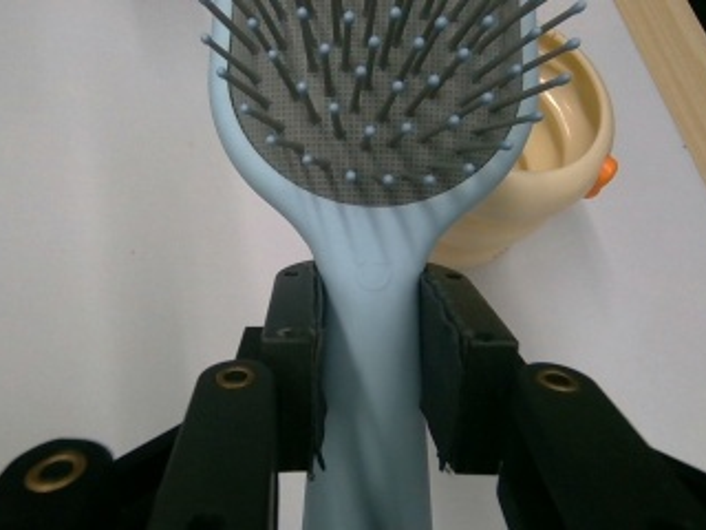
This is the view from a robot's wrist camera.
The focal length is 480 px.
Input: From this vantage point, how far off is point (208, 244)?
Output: The camera is 10.4 inches from point (208, 244).
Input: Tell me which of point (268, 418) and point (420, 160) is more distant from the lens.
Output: Point (420, 160), it's more distant.
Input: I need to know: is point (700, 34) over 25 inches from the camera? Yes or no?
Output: no
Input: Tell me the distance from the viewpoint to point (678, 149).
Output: It's about 13.6 inches away.
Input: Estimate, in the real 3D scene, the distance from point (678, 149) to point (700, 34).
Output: Somewhere around 5.8 inches.
